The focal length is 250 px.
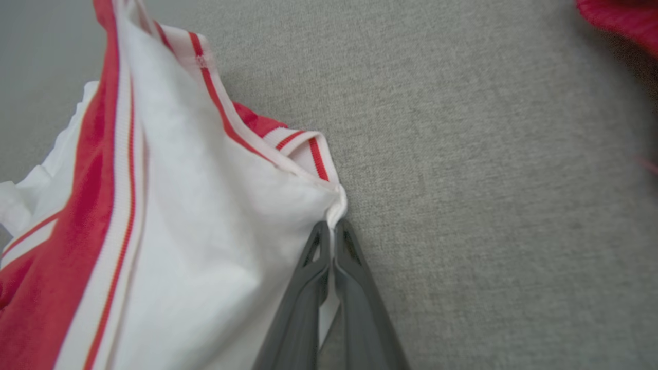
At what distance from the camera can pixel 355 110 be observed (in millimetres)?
107

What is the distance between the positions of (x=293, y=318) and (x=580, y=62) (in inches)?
4.99

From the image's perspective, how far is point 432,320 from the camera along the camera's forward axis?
80mm

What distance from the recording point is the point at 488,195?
0.085 m

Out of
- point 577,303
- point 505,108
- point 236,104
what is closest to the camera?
point 577,303

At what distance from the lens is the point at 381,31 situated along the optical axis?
120 mm

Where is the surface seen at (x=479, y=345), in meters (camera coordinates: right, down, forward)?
(0.045, 0.048, 0.075)

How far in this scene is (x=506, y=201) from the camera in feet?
0.272

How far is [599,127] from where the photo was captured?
0.081 m

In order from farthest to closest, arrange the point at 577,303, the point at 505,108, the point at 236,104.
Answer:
the point at 236,104
the point at 505,108
the point at 577,303

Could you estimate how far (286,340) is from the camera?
55 millimetres

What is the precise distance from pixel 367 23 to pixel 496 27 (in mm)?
57

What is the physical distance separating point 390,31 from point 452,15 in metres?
0.027

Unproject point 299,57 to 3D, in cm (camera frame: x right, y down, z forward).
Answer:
(-1.4, -6.5, 13.0)

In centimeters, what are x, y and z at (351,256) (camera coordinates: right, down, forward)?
(0.7, 2.1, 7.6)

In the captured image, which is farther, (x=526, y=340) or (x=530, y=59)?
(x=530, y=59)

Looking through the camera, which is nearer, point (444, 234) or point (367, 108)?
point (444, 234)

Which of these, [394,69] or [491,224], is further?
[394,69]

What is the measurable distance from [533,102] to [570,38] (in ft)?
0.099

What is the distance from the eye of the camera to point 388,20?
0.122 m

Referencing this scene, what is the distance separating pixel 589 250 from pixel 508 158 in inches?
1.39

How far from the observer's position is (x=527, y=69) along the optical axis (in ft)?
0.300

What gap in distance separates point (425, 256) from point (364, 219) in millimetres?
24
